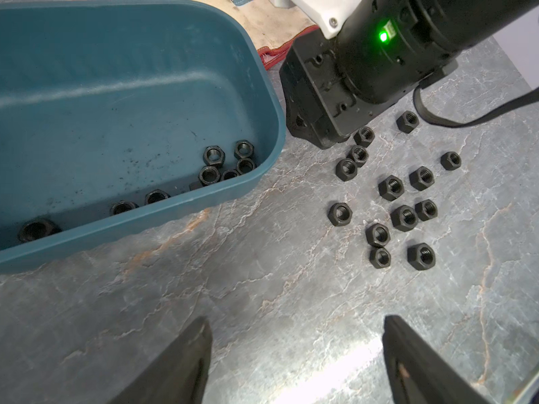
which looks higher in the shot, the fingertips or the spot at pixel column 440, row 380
The fingertips
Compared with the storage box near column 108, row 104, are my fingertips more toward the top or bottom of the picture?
Bottom
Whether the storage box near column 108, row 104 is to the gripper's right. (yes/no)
No
